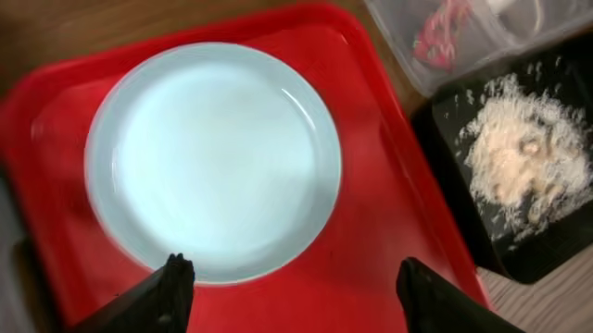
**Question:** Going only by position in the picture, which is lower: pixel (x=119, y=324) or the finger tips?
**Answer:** pixel (x=119, y=324)

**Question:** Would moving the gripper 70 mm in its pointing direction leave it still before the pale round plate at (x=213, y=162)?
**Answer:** yes

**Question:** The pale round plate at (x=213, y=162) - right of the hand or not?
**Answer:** no

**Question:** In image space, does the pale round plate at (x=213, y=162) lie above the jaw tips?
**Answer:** yes

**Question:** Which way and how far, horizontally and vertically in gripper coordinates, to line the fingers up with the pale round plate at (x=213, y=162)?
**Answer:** left by 66 mm; down by 29 mm

